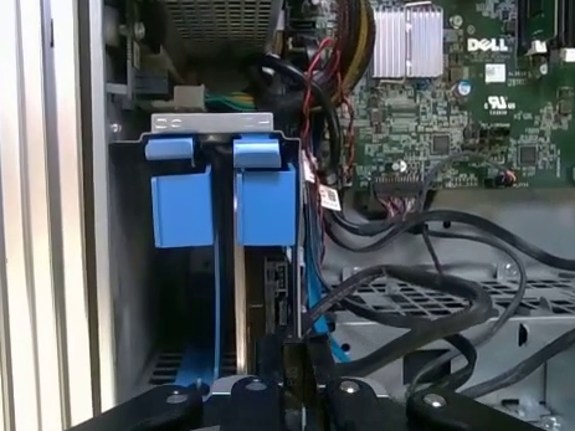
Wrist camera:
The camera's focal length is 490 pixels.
The depth at the spot at (357, 247) is 33 cm.
Relative to the camera, the spot at (185, 389) sits at a depth of 11 cm.
From the lens, the spot at (112, 172) is about 17 cm away.
From where the picture was taken, the spot at (337, 71) is about 25 cm away.
From the look of it, the spot at (195, 240) is 18 cm from the camera.
